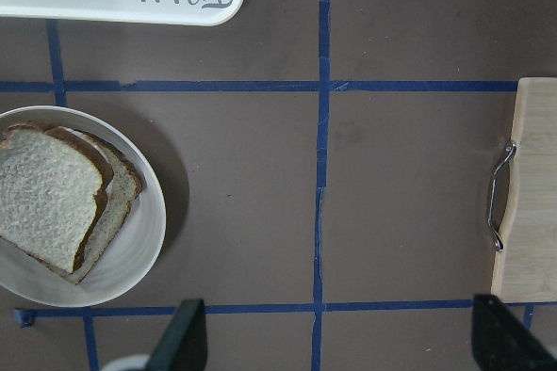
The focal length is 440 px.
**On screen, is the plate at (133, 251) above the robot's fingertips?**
Yes.

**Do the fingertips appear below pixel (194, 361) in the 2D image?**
No.

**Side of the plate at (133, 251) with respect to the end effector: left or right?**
Should be left.

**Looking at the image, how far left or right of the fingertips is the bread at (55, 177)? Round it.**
Roughly 23 centimeters left.

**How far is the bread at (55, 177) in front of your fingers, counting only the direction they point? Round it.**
22 centimeters along the approach axis.

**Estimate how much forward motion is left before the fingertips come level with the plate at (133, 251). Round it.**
Around 27 centimeters to go.

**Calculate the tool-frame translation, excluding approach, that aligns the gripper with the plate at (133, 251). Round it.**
You'd move 18 centimeters left and 8 centimeters down.

